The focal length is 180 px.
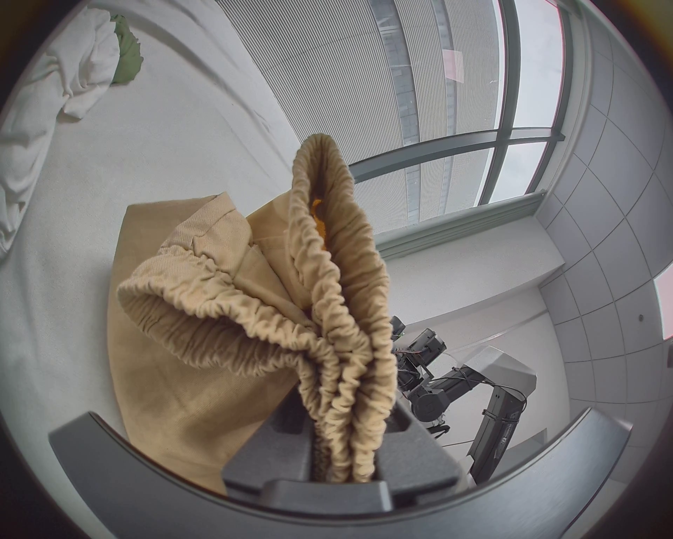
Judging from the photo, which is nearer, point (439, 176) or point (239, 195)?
point (239, 195)

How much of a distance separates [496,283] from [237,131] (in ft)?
7.851

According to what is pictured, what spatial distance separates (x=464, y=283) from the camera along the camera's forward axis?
1.699 meters

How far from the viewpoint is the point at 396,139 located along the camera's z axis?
1.095m

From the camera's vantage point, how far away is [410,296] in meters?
1.831

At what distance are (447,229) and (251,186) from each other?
6.416 feet

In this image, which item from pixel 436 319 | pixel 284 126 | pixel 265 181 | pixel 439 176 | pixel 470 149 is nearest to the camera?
pixel 265 181

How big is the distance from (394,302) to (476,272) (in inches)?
38.86

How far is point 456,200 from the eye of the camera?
154.3 cm

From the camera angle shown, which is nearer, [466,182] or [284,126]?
[284,126]

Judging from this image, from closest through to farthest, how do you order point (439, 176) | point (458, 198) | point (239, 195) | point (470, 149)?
1. point (239, 195)
2. point (470, 149)
3. point (439, 176)
4. point (458, 198)

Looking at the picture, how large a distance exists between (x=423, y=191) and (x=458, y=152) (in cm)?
43.1

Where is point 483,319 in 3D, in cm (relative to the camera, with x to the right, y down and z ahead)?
(176.5, 58.8, 175.4)

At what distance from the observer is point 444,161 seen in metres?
1.165

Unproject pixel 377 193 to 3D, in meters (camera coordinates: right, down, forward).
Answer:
(0.333, -0.610, 1.373)

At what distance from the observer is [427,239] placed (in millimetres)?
1807

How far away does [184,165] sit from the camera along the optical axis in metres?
0.172

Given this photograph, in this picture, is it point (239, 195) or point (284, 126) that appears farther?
point (284, 126)

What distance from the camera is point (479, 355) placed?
0.243 m

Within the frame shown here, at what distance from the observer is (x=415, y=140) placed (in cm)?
110.6

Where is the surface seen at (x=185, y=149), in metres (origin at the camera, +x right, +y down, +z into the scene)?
(-0.205, -0.164, 0.172)

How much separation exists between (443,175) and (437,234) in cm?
65.8

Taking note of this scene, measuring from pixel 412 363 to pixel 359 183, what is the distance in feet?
4.150
